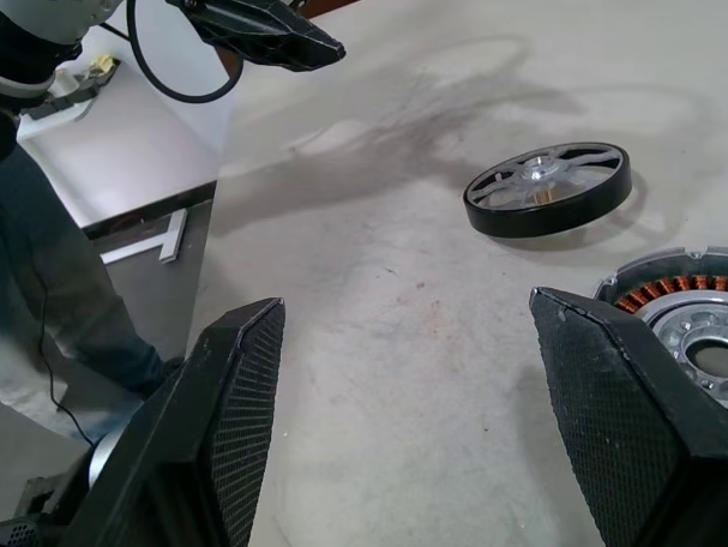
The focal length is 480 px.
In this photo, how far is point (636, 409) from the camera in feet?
0.215

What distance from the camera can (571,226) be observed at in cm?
21.4

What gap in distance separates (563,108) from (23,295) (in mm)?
846

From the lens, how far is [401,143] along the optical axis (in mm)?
353

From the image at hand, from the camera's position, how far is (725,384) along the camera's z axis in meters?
0.152

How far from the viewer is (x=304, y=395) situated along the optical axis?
22.4cm

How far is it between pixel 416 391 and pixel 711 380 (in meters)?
0.107

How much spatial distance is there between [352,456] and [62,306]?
84.5 cm

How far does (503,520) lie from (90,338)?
94.7cm

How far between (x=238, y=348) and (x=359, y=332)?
0.545 ft

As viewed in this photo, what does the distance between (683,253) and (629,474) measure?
153 millimetres

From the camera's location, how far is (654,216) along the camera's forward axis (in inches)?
9.26

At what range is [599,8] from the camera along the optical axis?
1.333 feet

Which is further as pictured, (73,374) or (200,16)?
(73,374)

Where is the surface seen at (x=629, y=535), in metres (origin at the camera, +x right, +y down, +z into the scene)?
(0.038, 0.038, 0.067)

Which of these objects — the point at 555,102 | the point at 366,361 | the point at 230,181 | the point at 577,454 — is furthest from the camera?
the point at 230,181

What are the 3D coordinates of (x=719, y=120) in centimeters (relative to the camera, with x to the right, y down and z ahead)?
(20.2, -8.7, 26.6)

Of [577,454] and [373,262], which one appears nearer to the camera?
[577,454]

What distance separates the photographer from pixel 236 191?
1.224ft

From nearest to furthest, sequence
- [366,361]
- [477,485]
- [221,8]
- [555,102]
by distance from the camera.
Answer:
[477,485] → [221,8] → [366,361] → [555,102]

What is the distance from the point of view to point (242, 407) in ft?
0.239

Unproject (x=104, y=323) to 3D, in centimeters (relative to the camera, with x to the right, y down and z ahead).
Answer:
(-51.6, 9.9, 93.8)

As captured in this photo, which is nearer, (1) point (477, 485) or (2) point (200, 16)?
(1) point (477, 485)
